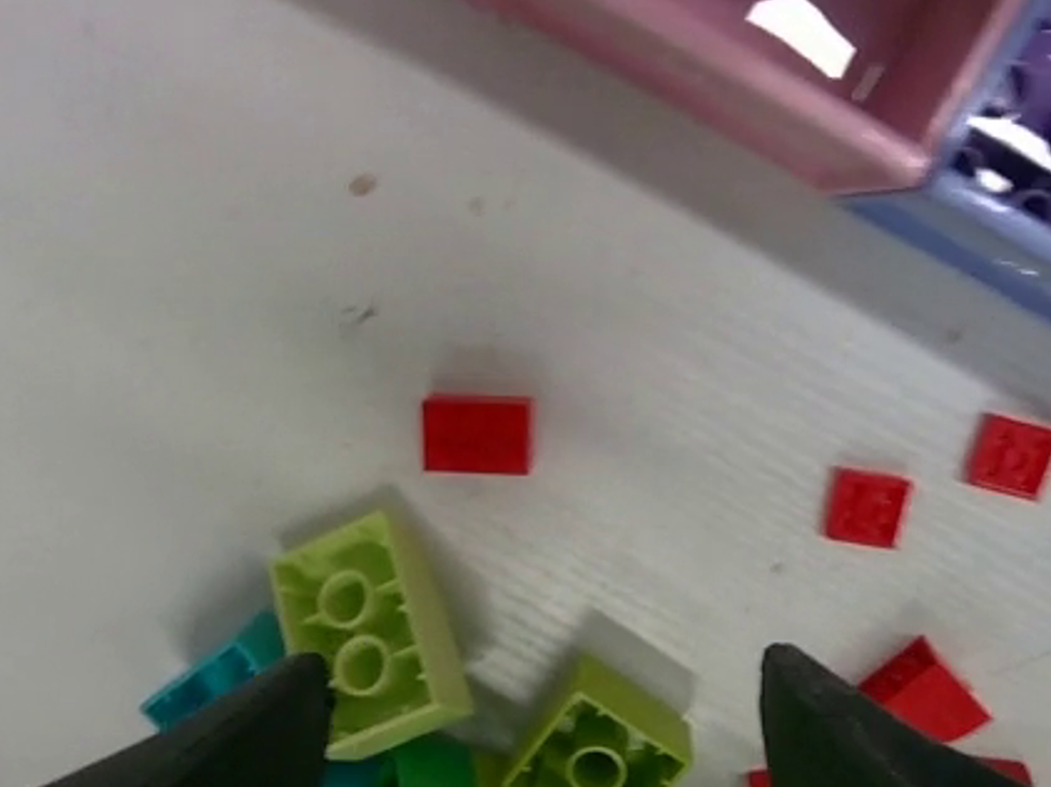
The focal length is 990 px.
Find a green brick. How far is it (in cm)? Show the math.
Position in the image: (359, 603)
Endpoints: (330, 534), (408, 738)
Size in pixels = sqrt((408 - 330)**2 + (738 - 534)**2) = 218 px
Actual size ~ 5.1 cm
Distance from the camera = focal length * actual size / size in pixels = 990 * 5.1 / 218 = 23.2 cm
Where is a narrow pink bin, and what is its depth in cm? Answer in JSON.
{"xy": [658, 6], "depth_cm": 12.6}
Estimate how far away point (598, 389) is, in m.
0.217
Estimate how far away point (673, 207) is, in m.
0.204
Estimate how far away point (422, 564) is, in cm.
22.8
